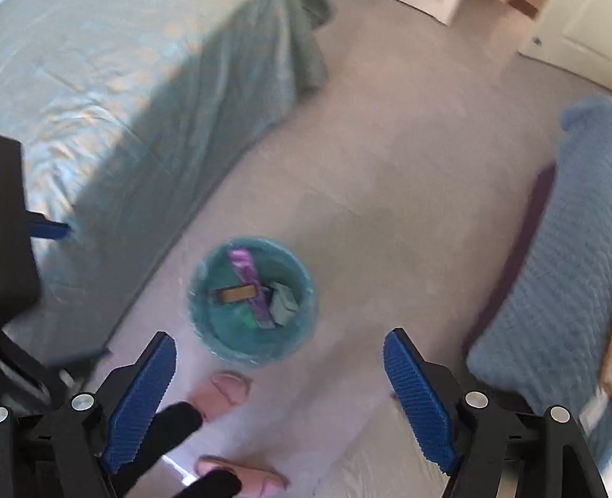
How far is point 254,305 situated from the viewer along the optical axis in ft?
2.41

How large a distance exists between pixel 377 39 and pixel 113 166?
0.99m

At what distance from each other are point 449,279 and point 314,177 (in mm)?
468

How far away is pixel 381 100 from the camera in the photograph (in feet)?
3.03

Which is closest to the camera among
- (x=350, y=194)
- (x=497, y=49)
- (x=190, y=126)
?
(x=190, y=126)

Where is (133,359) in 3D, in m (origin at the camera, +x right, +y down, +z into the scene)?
(-0.484, 0.314, 0.786)

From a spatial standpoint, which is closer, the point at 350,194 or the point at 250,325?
the point at 250,325

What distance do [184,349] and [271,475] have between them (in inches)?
16.64

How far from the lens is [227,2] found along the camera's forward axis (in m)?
0.48

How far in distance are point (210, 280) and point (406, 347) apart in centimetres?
55.4

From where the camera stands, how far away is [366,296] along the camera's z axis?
32.32 inches

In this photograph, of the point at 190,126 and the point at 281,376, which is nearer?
the point at 190,126

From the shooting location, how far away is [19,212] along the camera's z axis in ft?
0.25

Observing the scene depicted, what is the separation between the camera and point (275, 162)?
2.891 feet

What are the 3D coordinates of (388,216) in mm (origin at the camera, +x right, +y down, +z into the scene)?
(223, -87, 857)

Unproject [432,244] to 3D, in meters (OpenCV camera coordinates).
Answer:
(0.348, -0.014, 0.843)

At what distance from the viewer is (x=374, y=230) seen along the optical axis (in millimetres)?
851

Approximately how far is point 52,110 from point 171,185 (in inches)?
12.56

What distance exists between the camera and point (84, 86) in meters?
0.45

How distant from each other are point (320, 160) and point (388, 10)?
78.3 centimetres

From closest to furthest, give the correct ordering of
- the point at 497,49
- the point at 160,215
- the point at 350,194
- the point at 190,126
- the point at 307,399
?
the point at 190,126
the point at 160,215
the point at 307,399
the point at 350,194
the point at 497,49

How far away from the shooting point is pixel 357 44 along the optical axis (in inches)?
38.17

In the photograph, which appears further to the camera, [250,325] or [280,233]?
[280,233]
